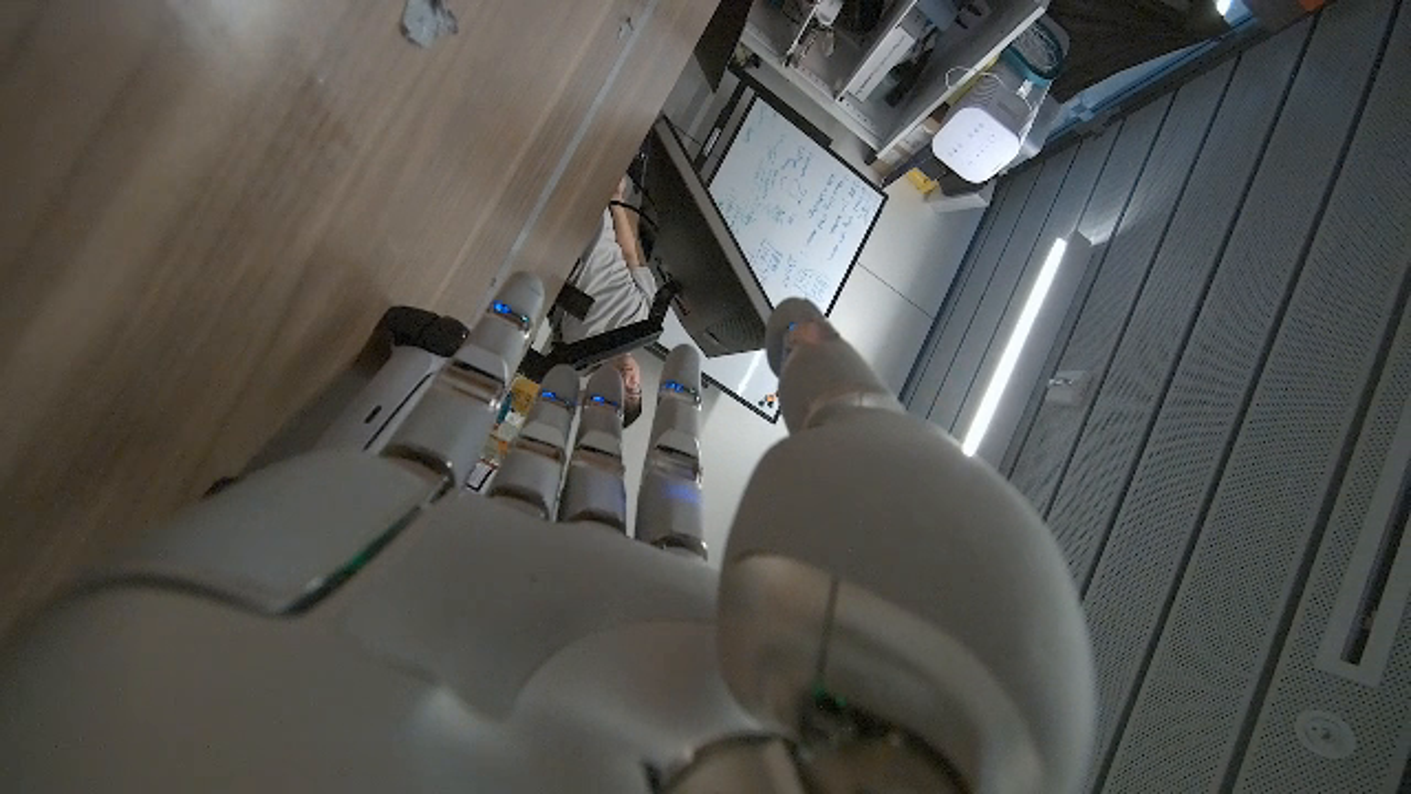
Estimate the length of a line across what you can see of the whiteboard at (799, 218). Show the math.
Real size ~ 74.3 cm
Edges: (714, 173), (858, 250)
Apparent size = sqrt((858 - 714)**2 + (250 - 173)**2) = 163 px
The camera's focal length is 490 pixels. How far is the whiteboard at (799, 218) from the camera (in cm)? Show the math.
Distance from the camera = focal length * real size / apparent size = 490 * 74.3 / 163 = 223.4 cm
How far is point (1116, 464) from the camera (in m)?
1.488
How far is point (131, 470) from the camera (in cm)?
13.8
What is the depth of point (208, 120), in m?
0.110
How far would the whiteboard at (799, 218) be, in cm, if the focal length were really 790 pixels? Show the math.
Distance from the camera = focal length * real size / apparent size = 790 * 74.3 / 163 = 360.1 cm
